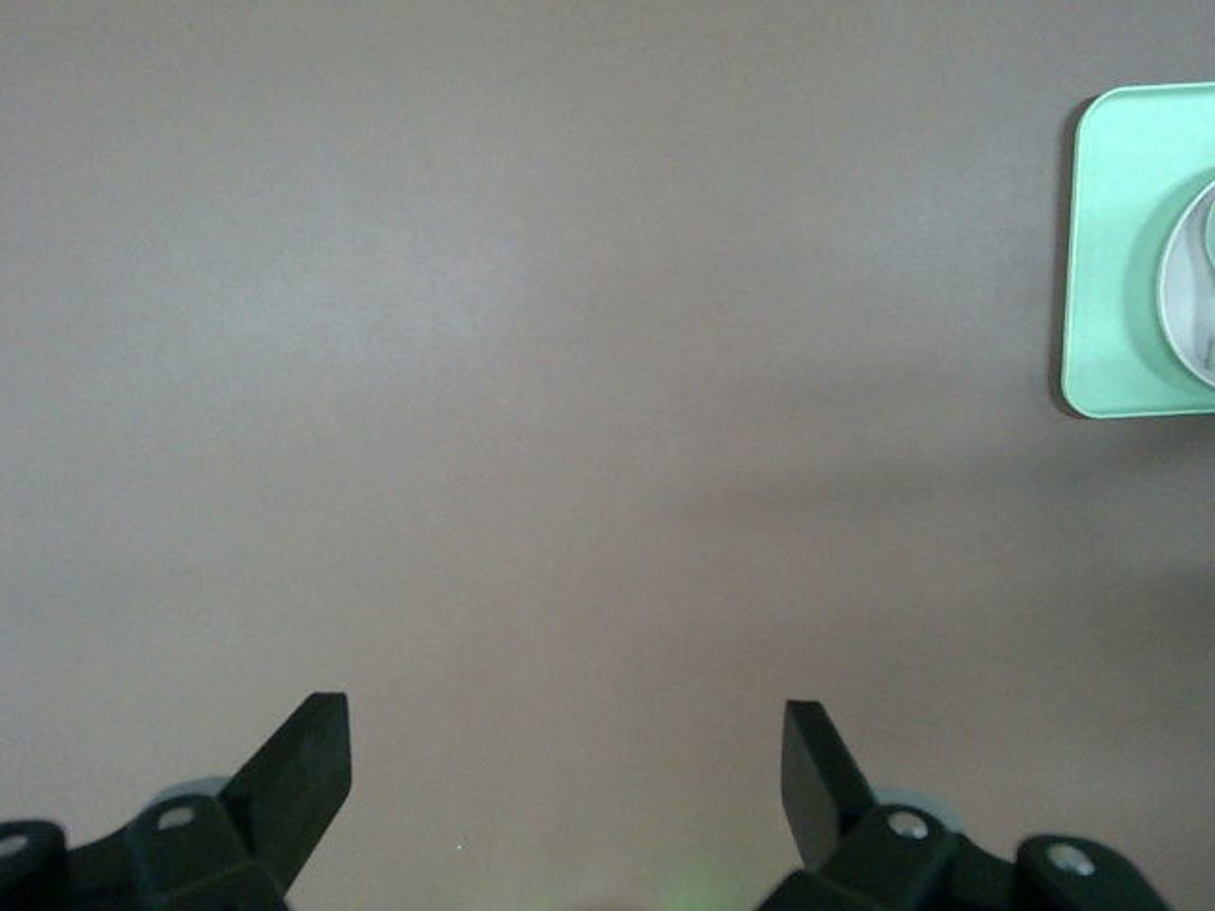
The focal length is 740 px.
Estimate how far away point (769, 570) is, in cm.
65.8
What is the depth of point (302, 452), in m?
0.64
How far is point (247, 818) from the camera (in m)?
0.11
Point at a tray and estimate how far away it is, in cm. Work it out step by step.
Pixel: (1145, 137)
Endpoints: (1138, 88), (1138, 414)
Size in the image = 414 - 88 = 326 px
Real size ≈ 26.6 cm
Depth = focal length × real size / size in the image = 740 × 26.6 / 326 = 60.4 cm
